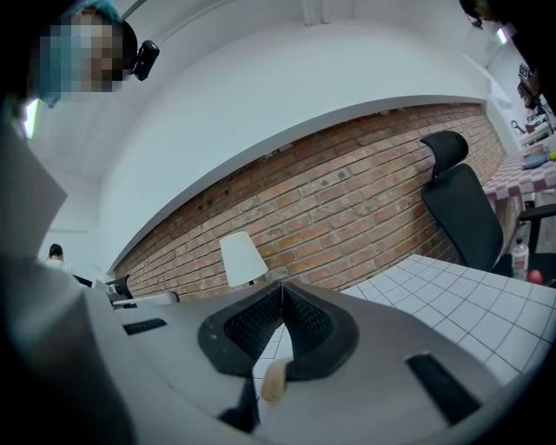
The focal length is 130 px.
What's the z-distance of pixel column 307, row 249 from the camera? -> 55 centimetres
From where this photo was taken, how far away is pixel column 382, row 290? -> 35 centimetres
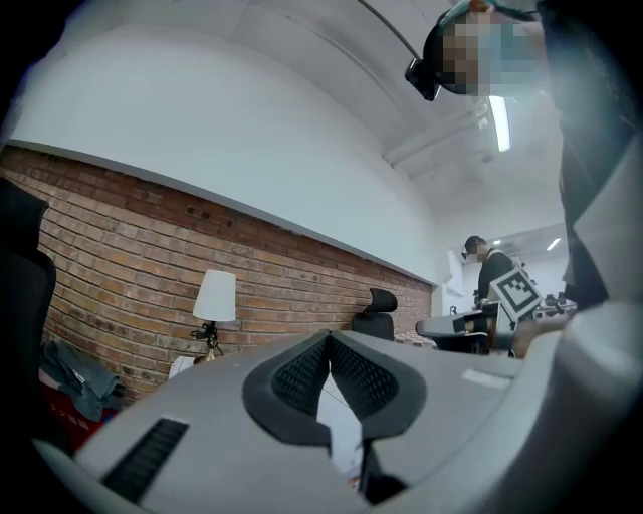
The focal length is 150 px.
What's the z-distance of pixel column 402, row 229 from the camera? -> 152 centimetres
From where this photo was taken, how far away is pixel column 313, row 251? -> 95 centimetres
